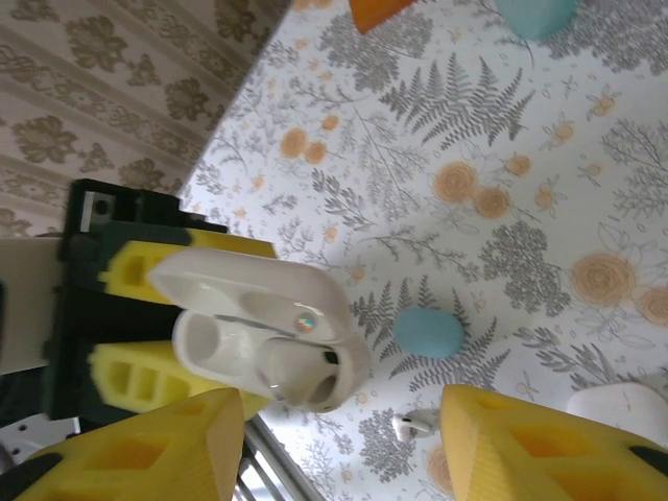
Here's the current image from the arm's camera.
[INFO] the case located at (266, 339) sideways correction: 2.1 centimeters to the left
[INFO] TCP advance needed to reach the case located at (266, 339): 2.3 centimeters
